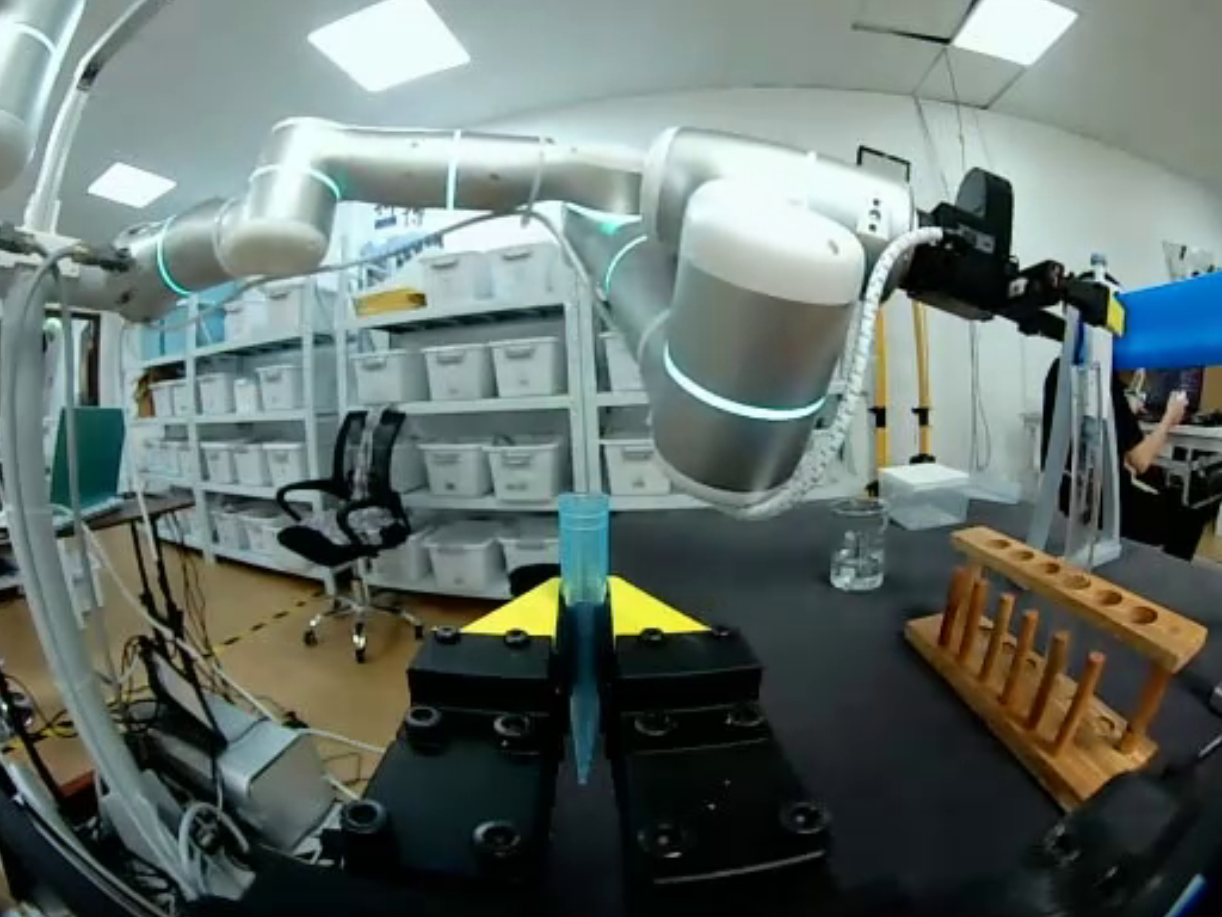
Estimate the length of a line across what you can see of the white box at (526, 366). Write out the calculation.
True span: about 29.0 cm
Edge pixels: (495, 366), (564, 366)
Apparent span = 564 - 495 = 69 px
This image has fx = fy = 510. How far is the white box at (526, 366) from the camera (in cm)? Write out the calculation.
Depth = focal length * true span / apparent span = 510 * 29.0 / 69 = 214.3 cm
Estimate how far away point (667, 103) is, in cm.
243.0
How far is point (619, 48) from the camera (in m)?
2.06
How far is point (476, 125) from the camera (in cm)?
268.2
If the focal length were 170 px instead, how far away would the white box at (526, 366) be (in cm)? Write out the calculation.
Depth = focal length * true span / apparent span = 170 * 29.0 / 69 = 71.4 cm
